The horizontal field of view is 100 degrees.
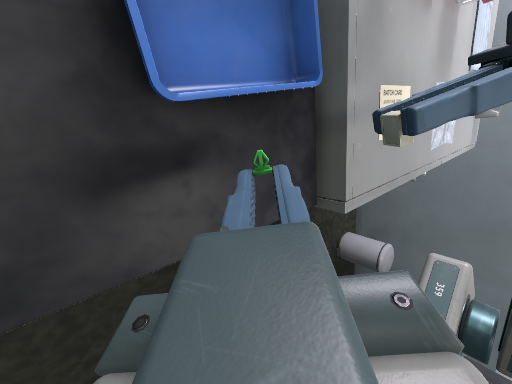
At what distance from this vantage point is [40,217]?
0.462 feet

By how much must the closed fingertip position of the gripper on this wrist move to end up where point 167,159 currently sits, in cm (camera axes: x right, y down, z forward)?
(-8.2, -1.6, 1.7)

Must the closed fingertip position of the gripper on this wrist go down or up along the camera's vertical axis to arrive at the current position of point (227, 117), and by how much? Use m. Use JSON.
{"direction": "up", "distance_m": 0.063}

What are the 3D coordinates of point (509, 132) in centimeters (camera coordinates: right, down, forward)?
(140.9, -33.1, 119.1)

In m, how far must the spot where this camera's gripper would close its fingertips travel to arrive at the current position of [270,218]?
0.11

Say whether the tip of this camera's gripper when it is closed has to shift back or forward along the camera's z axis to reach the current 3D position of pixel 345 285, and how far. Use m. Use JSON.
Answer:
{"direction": "back", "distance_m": 0.110}

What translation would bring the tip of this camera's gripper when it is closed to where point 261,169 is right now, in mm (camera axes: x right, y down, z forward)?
(-2, -5, -8)

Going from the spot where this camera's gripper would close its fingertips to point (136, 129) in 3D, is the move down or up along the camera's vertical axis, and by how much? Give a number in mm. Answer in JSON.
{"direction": "up", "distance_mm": 37}

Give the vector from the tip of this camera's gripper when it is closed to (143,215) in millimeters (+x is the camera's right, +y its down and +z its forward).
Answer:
(-100, 31, 11)

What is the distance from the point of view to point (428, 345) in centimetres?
4.4

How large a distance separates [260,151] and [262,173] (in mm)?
16

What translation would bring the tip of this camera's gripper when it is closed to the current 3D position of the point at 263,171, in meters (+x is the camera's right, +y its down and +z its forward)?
(-0.001, -0.003, -0.009)

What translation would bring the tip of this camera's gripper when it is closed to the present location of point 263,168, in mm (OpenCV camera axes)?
(-1, -6, -8)

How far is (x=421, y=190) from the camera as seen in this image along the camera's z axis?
1.57m

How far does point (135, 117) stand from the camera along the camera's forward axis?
16.6 cm

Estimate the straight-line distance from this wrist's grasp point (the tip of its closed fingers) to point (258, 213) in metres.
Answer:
0.10

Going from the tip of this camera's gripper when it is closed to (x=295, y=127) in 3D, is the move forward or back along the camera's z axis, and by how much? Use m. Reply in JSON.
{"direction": "forward", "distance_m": 0.108}

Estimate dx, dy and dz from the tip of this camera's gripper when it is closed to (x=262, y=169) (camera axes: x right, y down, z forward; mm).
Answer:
(-1, -5, -8)
